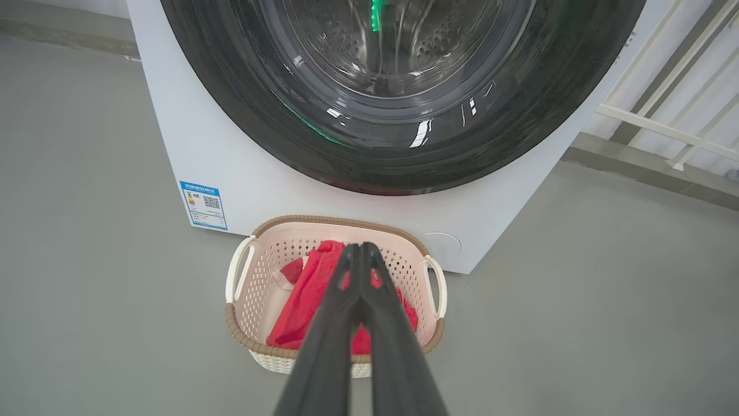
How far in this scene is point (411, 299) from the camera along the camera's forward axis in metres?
0.468

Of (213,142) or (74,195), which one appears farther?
(74,195)

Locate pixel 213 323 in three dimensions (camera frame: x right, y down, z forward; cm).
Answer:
(-23.6, 18.8, 42.6)

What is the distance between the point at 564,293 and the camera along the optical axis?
607mm

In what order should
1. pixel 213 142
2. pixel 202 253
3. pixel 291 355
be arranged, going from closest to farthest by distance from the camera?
pixel 291 355, pixel 213 142, pixel 202 253

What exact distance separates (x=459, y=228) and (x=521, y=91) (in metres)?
0.251

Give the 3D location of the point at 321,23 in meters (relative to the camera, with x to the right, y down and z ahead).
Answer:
(-0.052, -0.200, 0.312)

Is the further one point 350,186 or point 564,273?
point 564,273

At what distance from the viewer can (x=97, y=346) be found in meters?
0.365

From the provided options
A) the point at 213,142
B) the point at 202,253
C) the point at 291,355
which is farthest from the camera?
the point at 202,253

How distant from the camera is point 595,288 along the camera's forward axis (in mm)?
640

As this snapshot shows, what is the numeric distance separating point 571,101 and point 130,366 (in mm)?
635

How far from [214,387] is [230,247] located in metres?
0.238

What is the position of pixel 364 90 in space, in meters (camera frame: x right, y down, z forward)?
(-0.005, -0.139, 0.353)

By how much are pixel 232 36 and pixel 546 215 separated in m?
0.878

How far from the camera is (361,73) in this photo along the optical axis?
1.122 feet

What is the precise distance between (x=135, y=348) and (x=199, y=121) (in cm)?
32.6

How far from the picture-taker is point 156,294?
0.437 m

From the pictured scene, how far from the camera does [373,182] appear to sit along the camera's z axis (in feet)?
1.259

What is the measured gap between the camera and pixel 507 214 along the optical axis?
0.465 metres

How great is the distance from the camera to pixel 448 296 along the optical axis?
543 millimetres

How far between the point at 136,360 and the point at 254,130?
350 millimetres
